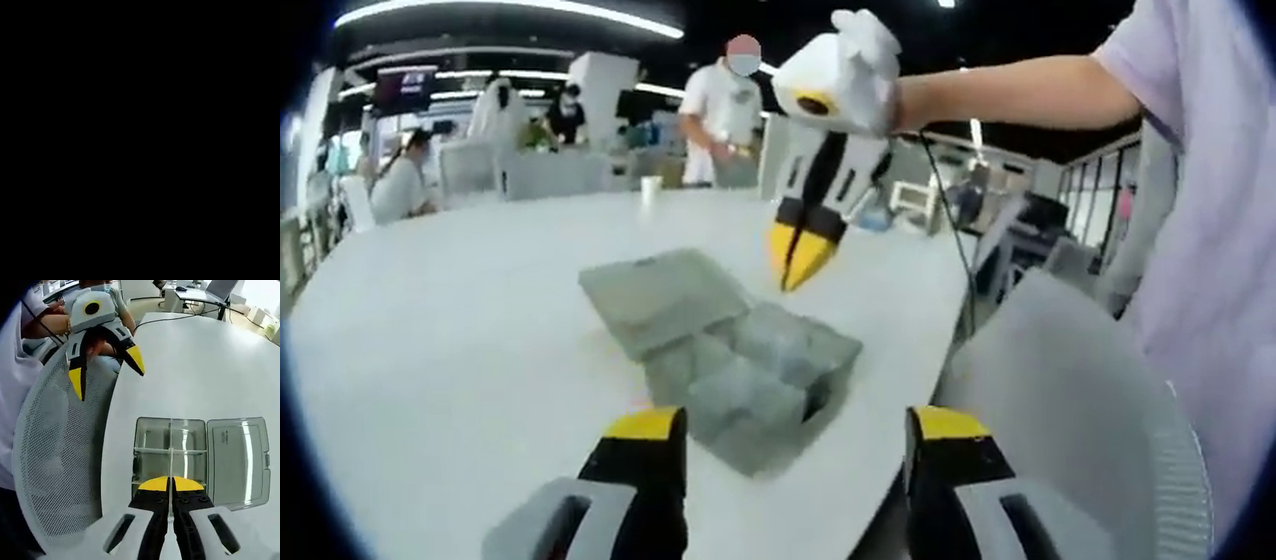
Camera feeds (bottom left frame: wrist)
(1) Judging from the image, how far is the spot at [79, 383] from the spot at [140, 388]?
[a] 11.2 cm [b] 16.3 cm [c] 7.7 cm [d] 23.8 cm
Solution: b
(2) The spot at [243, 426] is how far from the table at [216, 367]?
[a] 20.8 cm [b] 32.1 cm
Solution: a
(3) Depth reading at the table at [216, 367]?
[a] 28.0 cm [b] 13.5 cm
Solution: a
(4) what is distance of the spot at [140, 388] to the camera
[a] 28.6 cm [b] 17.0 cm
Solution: a
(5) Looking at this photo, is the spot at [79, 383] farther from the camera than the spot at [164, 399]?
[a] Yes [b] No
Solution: b
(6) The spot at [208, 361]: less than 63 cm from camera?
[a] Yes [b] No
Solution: a
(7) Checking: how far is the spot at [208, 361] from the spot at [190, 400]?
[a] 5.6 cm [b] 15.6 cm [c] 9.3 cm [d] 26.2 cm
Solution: b
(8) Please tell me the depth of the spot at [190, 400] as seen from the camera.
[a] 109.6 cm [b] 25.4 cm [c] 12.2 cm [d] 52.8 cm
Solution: b
